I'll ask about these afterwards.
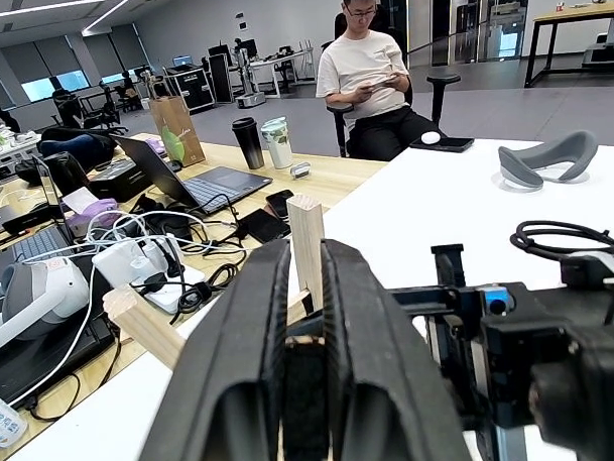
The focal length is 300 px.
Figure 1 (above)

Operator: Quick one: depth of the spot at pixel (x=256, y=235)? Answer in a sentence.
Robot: The depth of the spot at pixel (x=256, y=235) is 71.2 cm.
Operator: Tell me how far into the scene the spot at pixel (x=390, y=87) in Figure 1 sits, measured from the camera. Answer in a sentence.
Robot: The camera is separated from the spot at pixel (x=390, y=87) in Figure 1 by 164.5 cm.
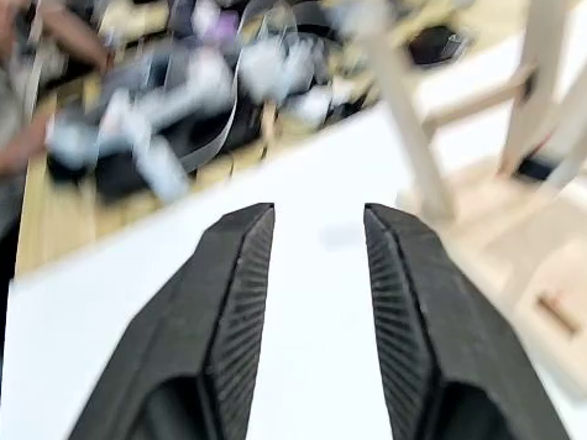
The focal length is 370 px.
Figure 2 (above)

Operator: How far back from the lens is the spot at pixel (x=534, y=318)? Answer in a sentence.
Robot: In camera coordinates, the spot at pixel (x=534, y=318) has a depth of 27.4 cm.
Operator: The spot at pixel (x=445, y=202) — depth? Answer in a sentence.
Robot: Measured from the camera, the spot at pixel (x=445, y=202) is 33.0 cm away.
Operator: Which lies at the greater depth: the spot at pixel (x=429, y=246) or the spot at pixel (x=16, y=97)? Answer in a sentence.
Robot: Of the two, the spot at pixel (x=429, y=246) and the spot at pixel (x=16, y=97), the farther is the spot at pixel (x=16, y=97).
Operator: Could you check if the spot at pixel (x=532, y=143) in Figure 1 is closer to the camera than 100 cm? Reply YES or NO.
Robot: YES
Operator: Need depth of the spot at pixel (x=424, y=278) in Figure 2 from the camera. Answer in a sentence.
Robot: Along the camera's viewing axis, the spot at pixel (x=424, y=278) in Figure 2 is 6.4 cm out.
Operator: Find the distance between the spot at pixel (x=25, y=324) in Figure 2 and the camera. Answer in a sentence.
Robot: The spot at pixel (x=25, y=324) in Figure 2 appears at a camera distance of 47.8 cm.
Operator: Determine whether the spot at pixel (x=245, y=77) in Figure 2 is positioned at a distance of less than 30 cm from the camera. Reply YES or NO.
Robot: NO
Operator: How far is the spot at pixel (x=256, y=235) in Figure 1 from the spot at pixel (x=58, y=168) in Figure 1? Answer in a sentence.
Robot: Going straight from the spot at pixel (x=256, y=235) in Figure 1 to the spot at pixel (x=58, y=168) in Figure 1 covers 69.1 cm.
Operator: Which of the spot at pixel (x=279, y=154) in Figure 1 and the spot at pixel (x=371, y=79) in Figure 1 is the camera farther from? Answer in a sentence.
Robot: From the camera's viewpoint, the farther of the spot at pixel (x=279, y=154) in Figure 1 and the spot at pixel (x=371, y=79) in Figure 1 is the spot at pixel (x=371, y=79) in Figure 1.
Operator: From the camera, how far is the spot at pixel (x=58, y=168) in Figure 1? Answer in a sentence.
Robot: The distance from the camera to the spot at pixel (x=58, y=168) in Figure 1 is 92.1 cm.
